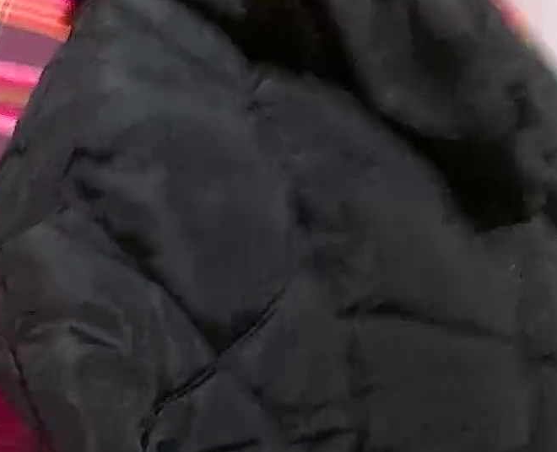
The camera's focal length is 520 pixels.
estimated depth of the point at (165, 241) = 0.138 m
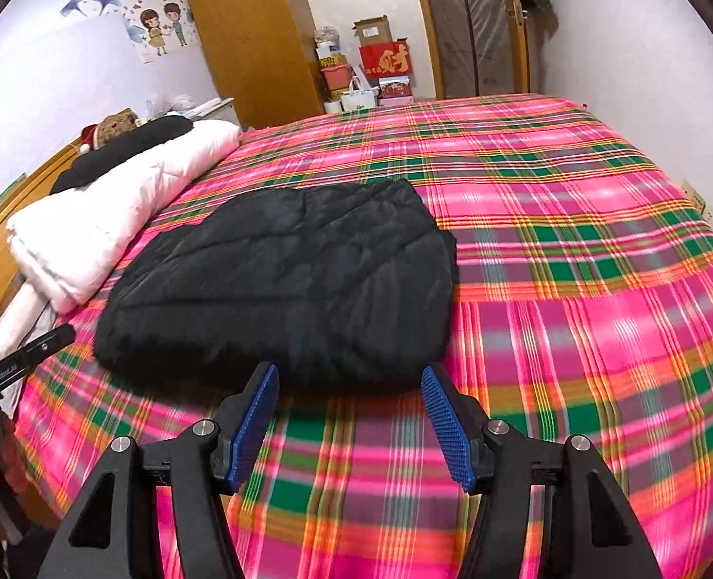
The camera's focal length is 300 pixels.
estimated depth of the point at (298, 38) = 1.567 m
